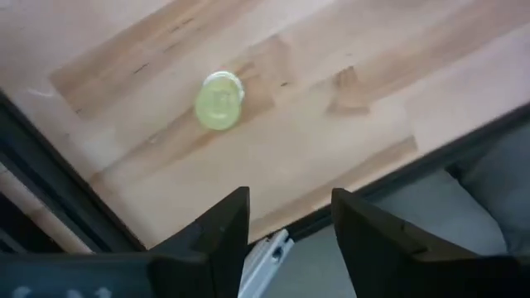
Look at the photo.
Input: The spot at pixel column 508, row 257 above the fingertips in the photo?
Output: No.
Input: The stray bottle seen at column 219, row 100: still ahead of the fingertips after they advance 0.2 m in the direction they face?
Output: No
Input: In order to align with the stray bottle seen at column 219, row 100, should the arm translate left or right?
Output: That's left.
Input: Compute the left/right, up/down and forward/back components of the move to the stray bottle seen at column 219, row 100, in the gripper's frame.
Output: You'd move 0.045 m left, 0.024 m up and 0.094 m forward.
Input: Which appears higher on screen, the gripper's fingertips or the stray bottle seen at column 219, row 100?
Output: In the camera image, the stray bottle seen at column 219, row 100 appears higher than the gripper's fingertips.
